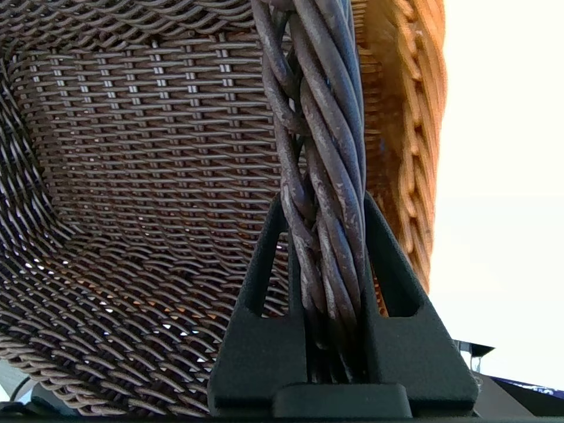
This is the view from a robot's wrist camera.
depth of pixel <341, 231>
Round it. 9cm
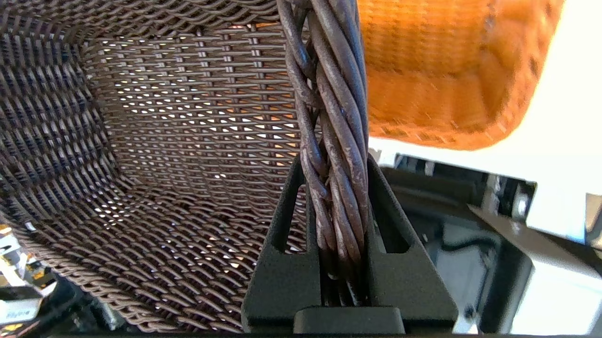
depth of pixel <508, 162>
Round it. 29cm
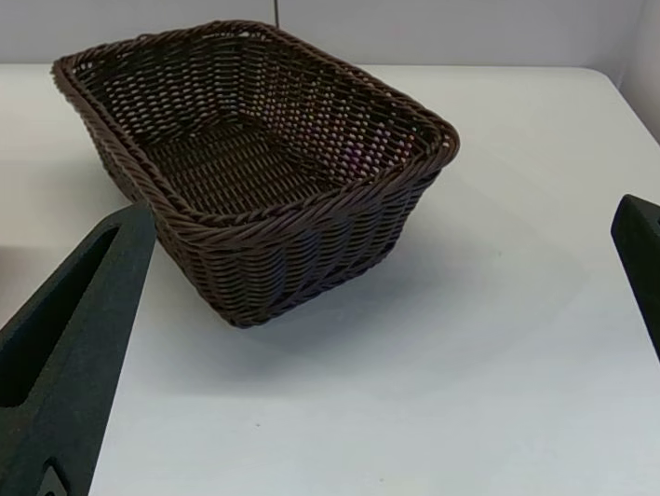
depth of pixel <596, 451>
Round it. 30cm
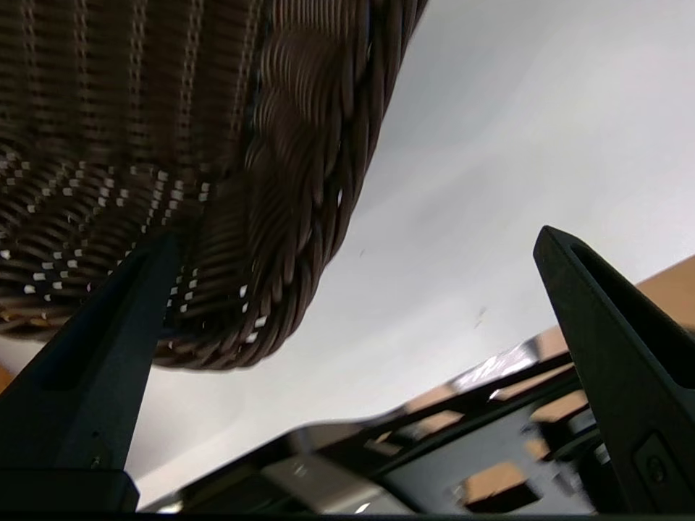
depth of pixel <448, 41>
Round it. 22cm
